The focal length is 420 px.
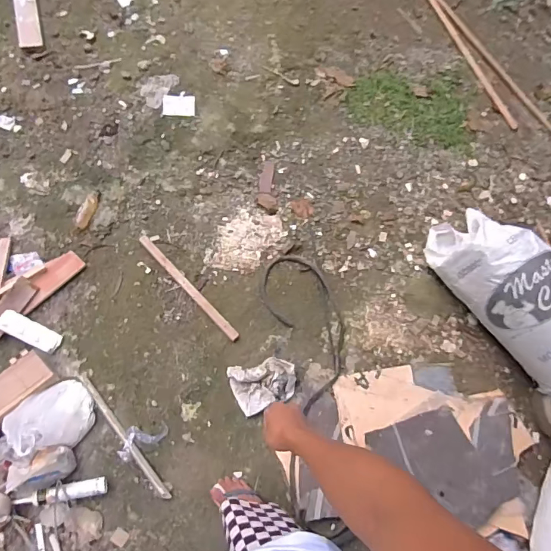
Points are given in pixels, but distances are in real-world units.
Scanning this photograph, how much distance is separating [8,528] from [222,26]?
241.0 centimetres

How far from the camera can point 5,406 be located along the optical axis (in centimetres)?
125.3

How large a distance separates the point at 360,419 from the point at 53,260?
1.337m

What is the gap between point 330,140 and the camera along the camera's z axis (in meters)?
2.128

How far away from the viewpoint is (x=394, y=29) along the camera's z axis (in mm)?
2545

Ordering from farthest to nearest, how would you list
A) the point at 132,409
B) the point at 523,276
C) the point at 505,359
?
1. the point at 505,359
2. the point at 523,276
3. the point at 132,409

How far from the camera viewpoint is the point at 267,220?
72.89 inches

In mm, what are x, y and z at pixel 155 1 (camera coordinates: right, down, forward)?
(-637, -1377, 2341)

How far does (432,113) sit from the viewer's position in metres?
2.274

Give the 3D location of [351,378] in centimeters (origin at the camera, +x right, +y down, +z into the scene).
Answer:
(27.2, 39.2, 156.9)

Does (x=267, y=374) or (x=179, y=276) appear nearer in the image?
(x=267, y=374)

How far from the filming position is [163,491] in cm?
125.9

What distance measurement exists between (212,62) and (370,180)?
964 mm

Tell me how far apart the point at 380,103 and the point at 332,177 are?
0.502 meters

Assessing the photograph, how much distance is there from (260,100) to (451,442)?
1.700 metres

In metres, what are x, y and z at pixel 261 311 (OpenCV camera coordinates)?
(-0.062, 0.153, 1.648)

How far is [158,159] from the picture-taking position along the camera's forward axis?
191.9 centimetres

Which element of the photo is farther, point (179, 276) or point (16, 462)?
point (179, 276)

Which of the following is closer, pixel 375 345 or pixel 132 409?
pixel 132 409

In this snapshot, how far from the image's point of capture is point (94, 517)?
1.174m

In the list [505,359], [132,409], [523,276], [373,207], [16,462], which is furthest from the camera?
[373,207]

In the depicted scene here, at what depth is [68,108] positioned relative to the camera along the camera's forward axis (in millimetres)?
1984

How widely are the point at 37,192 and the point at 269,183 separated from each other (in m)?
1.004
